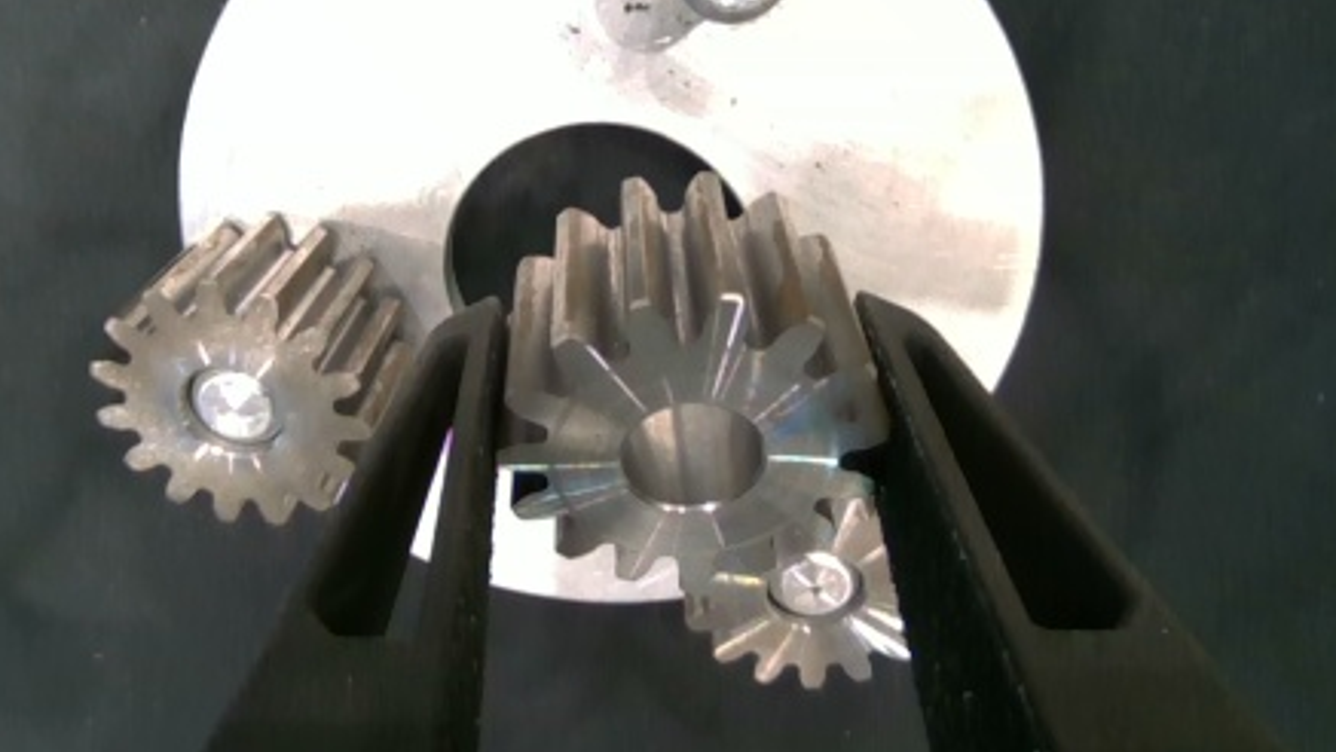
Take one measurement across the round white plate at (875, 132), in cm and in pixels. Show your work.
True size ≈ 12.3 cm
Edge pixels: (210, 44), (1032, 118)
Apparent size = sqrt((1032 - 210)^2 + (118 - 44)^2) = 825 px
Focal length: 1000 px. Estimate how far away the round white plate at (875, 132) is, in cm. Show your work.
Distance = focal length * true size / apparent size = 1000 * 12.3 / 825 = 14.9 cm
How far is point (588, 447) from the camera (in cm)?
10.7
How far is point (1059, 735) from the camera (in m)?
0.07
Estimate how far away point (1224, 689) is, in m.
0.07
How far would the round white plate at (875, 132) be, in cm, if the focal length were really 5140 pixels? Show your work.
Distance = focal length * true size / apparent size = 5140 * 12.3 / 825 = 76.6 cm
